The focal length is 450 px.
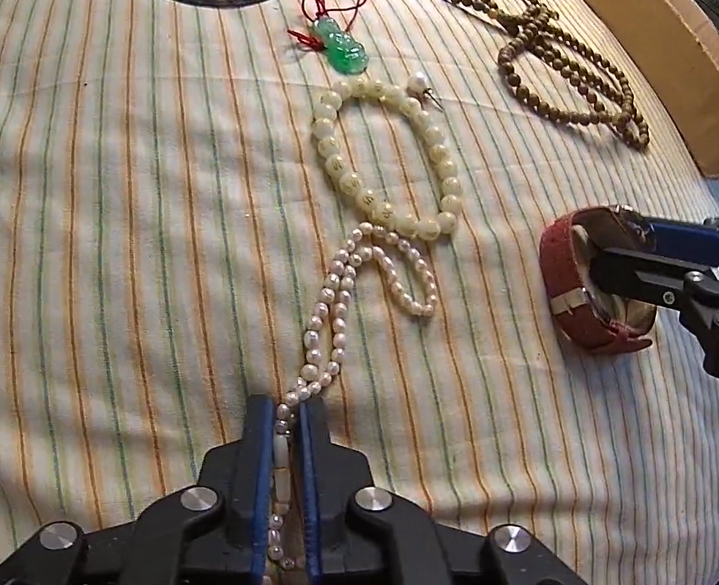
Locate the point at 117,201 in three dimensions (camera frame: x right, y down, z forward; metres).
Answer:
(-0.072, -0.028, 0.119)

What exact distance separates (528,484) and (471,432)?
1.19 inches

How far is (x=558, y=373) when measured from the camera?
15.2cm

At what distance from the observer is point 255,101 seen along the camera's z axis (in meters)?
0.146

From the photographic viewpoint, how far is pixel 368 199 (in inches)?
5.67

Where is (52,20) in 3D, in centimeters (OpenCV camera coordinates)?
(-12.3, -11.7, 13.1)

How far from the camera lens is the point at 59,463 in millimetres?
92

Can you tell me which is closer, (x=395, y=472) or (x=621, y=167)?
(x=395, y=472)

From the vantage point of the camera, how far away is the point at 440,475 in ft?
0.417

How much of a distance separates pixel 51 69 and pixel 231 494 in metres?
0.159

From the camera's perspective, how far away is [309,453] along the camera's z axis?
0.311ft

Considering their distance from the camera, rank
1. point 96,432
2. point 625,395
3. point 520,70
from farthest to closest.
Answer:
point 520,70
point 625,395
point 96,432

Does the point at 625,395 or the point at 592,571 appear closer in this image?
the point at 592,571

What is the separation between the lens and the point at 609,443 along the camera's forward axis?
15.1 cm

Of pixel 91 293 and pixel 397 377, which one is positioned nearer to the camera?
pixel 91 293

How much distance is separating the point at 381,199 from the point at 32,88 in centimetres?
13.4

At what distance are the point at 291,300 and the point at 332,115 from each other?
6.8 cm

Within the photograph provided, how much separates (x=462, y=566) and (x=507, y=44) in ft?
0.764

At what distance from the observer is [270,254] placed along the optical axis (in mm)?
131

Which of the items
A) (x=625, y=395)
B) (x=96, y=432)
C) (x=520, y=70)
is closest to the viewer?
(x=96, y=432)

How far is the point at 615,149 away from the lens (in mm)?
210

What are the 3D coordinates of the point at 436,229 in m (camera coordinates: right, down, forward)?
(0.026, -0.021, 0.146)

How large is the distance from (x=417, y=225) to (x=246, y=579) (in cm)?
11.4
